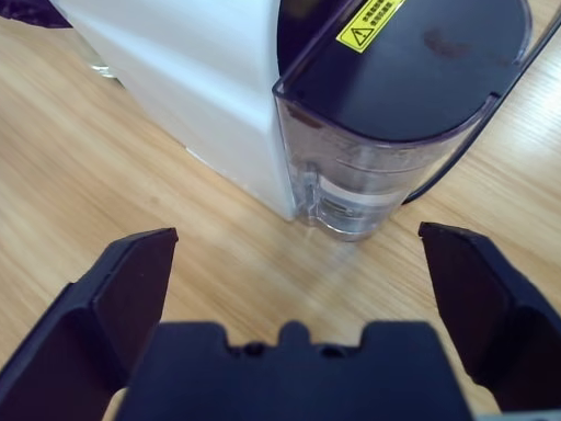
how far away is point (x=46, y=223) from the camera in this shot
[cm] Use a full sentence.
Point (x=46, y=223) has a depth from the camera of 30.9 centimetres.
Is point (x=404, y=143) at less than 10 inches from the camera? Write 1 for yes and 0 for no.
1
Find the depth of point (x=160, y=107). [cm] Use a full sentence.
The camera sees point (x=160, y=107) at a depth of 25.7 centimetres.
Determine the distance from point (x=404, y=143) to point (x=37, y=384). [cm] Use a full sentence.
In the real scene, point (x=404, y=143) and point (x=37, y=384) are separated by 12.2 centimetres, point to point.
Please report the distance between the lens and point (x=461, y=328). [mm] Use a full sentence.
The distance between the lens and point (x=461, y=328) is 90 millimetres.
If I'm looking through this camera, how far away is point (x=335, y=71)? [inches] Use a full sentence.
From the lens, point (x=335, y=71) is about 5.1 inches away.
